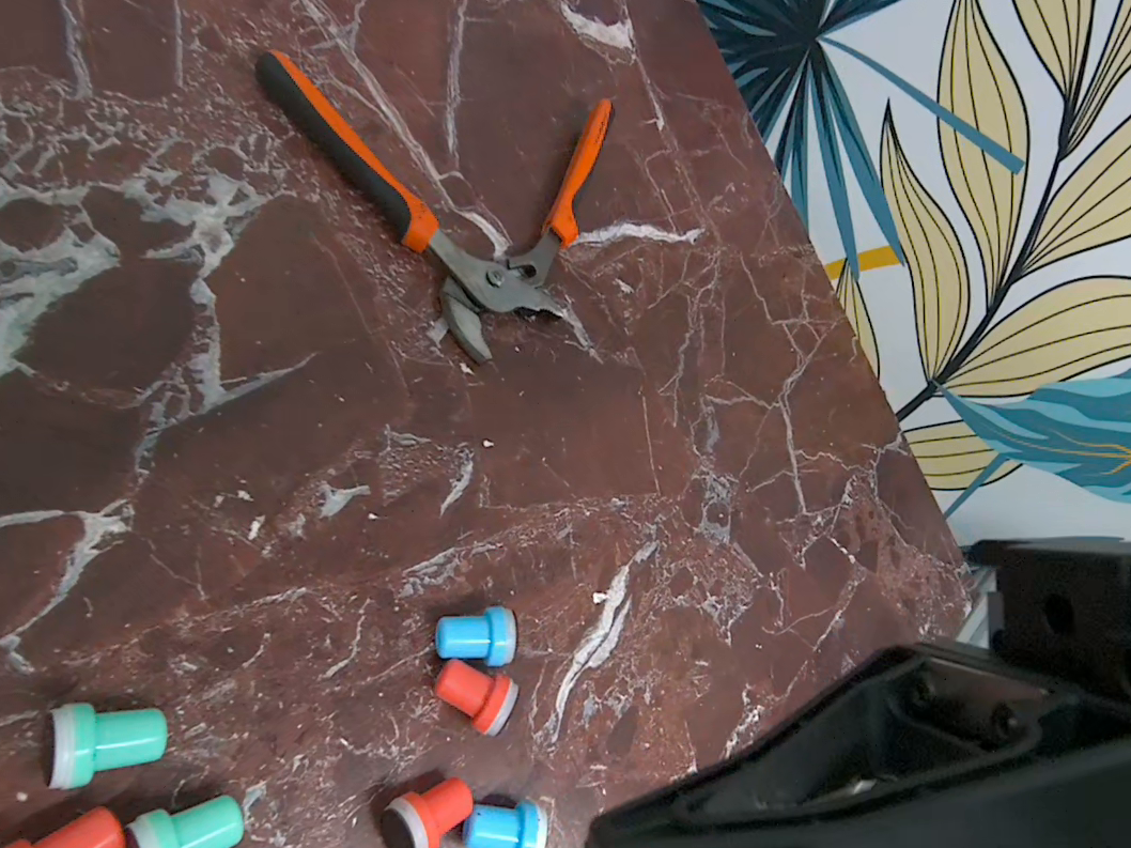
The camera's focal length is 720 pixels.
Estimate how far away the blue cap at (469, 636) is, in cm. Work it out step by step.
Real size ≈ 3.7 cm
Edges: (435, 636), (515, 636)
Size in the image = 515 − 435 = 80 px
Distance = focal length × real size / size in the image = 720 × 3.7 / 80 = 33.3 cm
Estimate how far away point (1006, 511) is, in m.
0.66
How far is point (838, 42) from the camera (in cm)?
59.6
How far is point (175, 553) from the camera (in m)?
0.29
